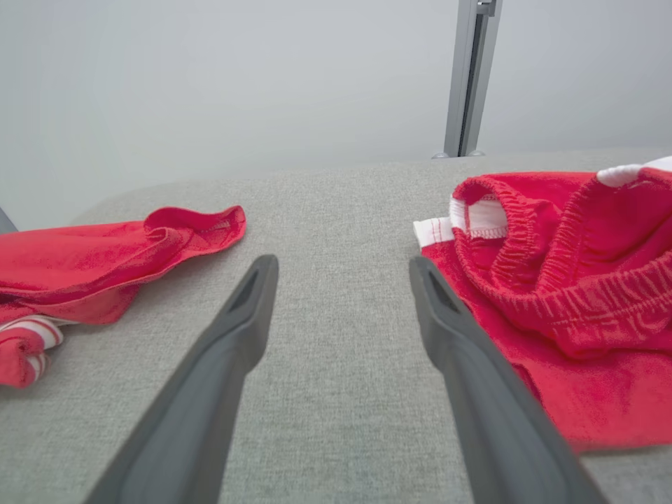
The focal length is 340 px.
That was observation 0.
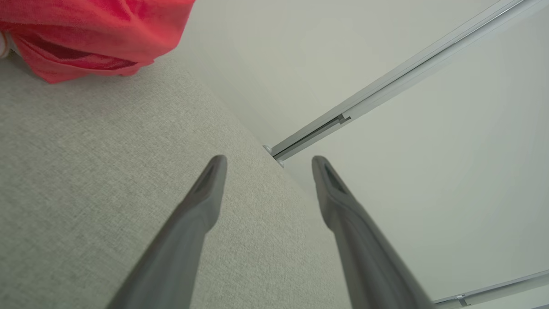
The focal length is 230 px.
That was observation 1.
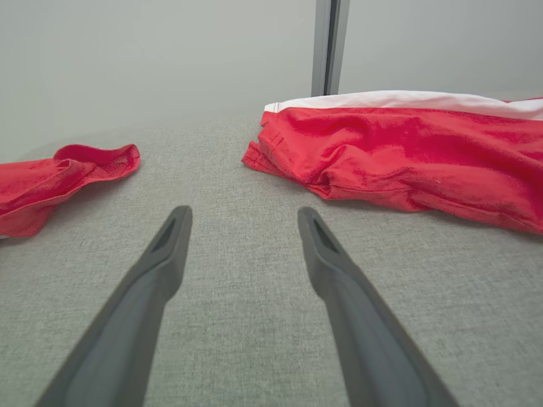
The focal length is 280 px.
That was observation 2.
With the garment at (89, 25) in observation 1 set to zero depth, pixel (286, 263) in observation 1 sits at 16 centimetres.
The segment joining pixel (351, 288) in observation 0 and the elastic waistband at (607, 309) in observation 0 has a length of 13 centimetres.
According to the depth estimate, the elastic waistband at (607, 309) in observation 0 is 13 centimetres from the camera.
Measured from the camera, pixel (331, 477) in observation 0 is 14 centimetres away.
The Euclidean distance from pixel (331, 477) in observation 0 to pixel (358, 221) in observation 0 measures 18 centimetres.
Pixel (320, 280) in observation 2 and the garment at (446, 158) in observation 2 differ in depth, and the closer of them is pixel (320, 280) in observation 2.
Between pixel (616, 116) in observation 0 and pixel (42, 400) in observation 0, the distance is 85 centimetres.
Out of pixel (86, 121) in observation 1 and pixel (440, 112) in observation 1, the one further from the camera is pixel (440, 112) in observation 1.
